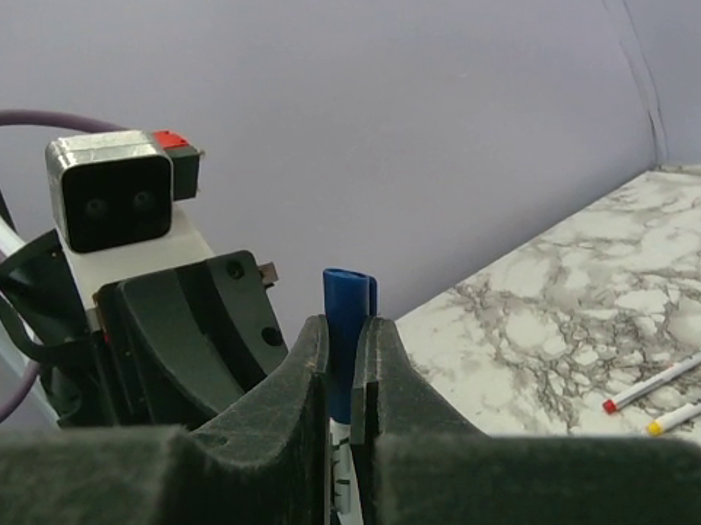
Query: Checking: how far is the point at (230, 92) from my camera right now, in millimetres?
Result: roughly 712mm
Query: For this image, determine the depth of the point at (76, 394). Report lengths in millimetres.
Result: roughly 322mm
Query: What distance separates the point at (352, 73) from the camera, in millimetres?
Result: roughly 741mm
